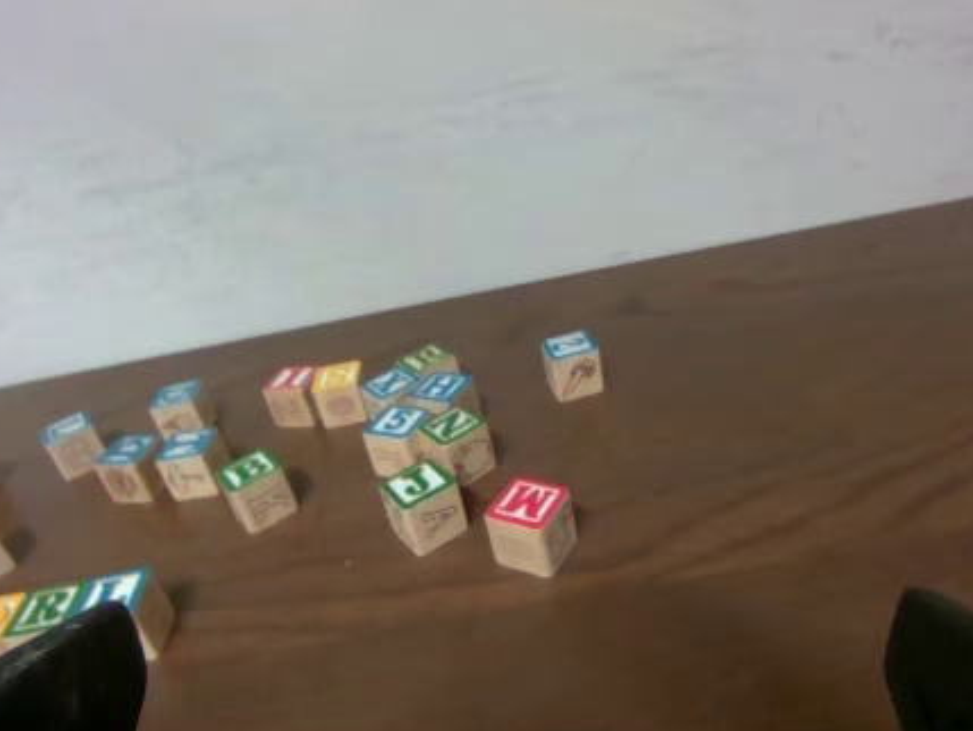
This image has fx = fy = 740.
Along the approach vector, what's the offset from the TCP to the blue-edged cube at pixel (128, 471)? Estimated 30.0 centimetres.
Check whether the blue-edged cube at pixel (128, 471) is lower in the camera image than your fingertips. No.
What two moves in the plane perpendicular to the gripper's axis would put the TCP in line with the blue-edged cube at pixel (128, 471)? Move 22.1 centimetres left and 14.7 centimetres down.
